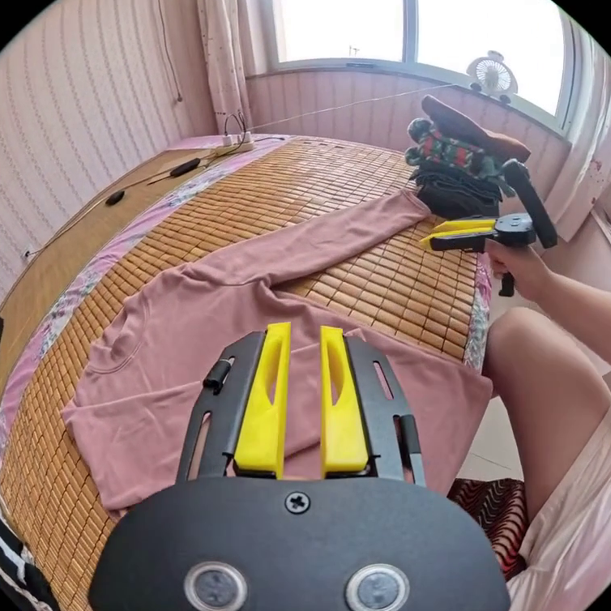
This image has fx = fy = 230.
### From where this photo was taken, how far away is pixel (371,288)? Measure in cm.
42.7 cm

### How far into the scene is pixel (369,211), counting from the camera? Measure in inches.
22.8 in

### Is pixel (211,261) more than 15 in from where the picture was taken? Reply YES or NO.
YES

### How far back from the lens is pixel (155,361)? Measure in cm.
35.5 cm

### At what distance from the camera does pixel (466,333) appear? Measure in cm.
35.7 cm

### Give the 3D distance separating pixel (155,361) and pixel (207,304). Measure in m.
0.151 m

